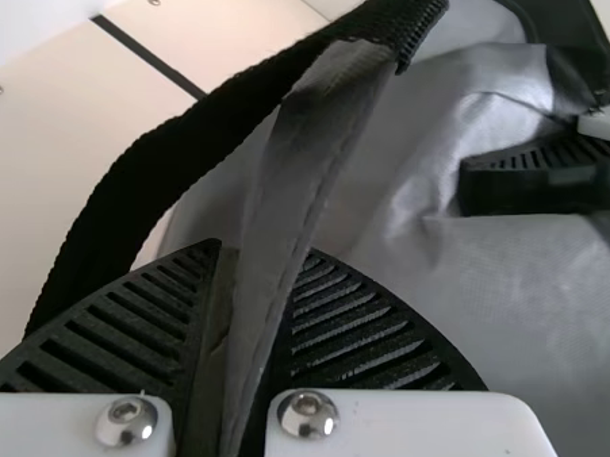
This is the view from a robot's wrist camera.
Prompt: the depth at the surface at x=88, y=23 in millimeters?
Response: approx. 620 mm

Prompt: The surface at x=108, y=138 is how far from the camera in millimeters?
Response: approx. 554 mm

Prompt: The surface at x=299, y=6 — depth in millimeters?
Response: approx. 821 mm

Prompt: Does the camera see the surface at x=107, y=156 at a greater distance than the surface at x=204, y=60?
Response: no

Prompt: In this picture, how far from the camera is the surface at x=218, y=27 in millimeters?
Response: approx. 715 mm

